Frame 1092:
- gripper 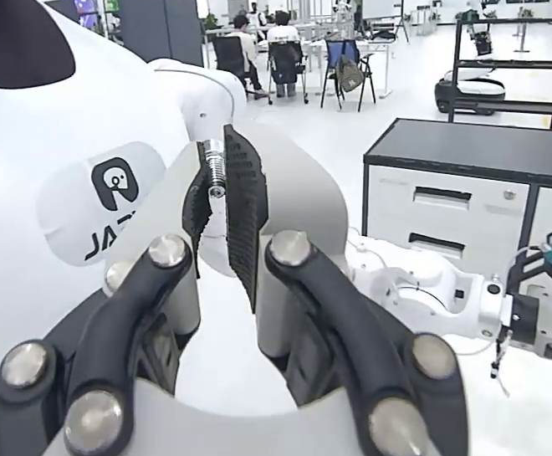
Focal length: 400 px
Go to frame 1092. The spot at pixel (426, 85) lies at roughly 515.9 cm from the camera.
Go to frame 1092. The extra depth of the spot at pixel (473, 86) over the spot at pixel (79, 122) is 327.5 cm.
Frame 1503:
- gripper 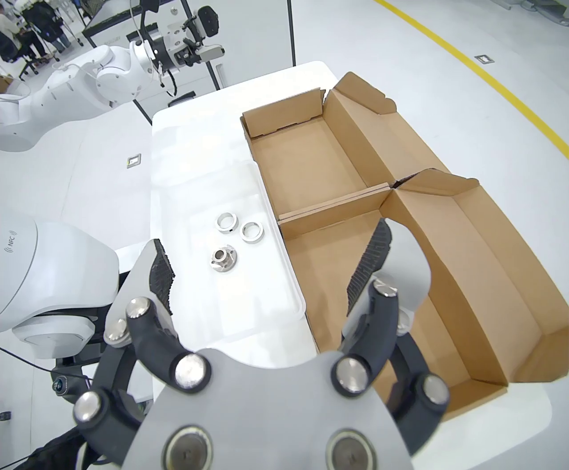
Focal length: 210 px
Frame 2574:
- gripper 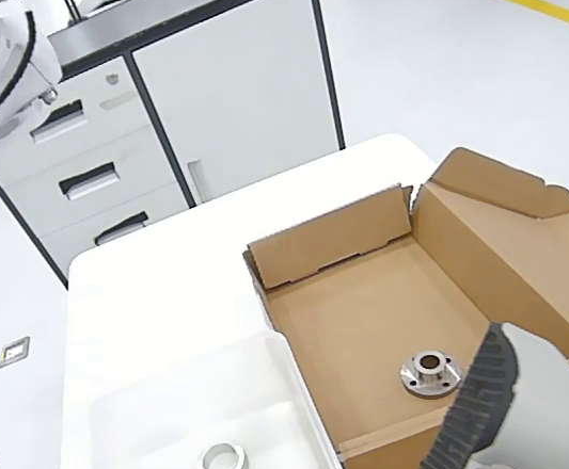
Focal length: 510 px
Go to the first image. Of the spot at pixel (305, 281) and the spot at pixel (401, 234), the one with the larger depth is the spot at pixel (401, 234).
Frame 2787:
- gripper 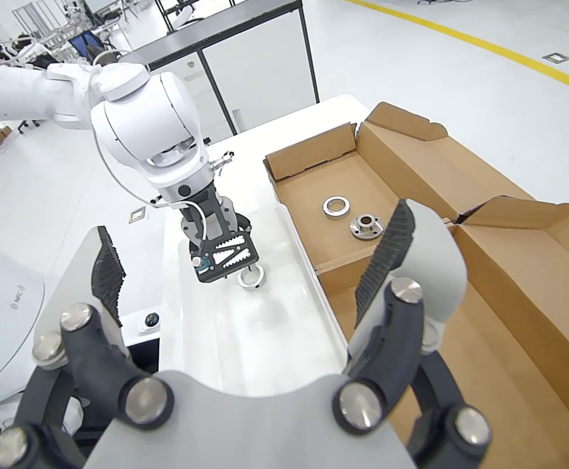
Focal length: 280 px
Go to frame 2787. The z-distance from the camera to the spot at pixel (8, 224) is 221.0 cm.
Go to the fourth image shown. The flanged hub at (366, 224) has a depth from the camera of 50.2 cm.
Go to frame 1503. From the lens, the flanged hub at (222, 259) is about 40.8 cm away.
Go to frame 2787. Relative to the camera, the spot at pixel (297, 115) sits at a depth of 81.6 cm.
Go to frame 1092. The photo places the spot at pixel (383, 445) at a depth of 6.2 cm.
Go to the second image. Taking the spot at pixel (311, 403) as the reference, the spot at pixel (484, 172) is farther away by 110.4 cm.
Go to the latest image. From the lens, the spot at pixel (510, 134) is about 151.1 cm away.
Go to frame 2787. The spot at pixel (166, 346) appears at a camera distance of 47.3 cm.
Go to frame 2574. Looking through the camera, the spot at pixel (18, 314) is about 200.4 cm away.
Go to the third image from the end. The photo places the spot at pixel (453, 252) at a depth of 32.7 cm.
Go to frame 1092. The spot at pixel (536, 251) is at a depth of 46.7 cm.
